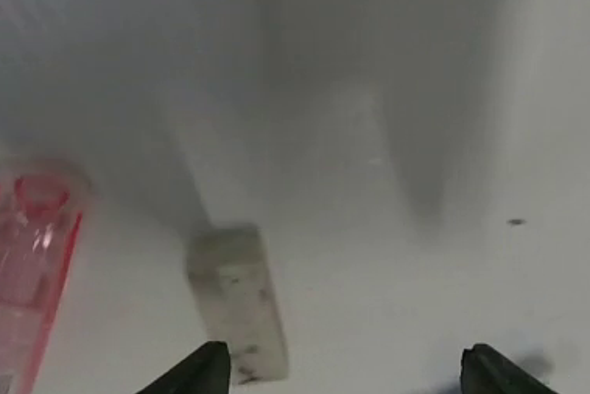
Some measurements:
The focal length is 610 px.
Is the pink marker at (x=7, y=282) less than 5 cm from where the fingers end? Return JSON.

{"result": false}

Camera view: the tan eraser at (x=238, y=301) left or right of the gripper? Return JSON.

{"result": "left"}

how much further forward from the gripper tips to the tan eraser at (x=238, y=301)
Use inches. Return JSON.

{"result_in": 0.8}

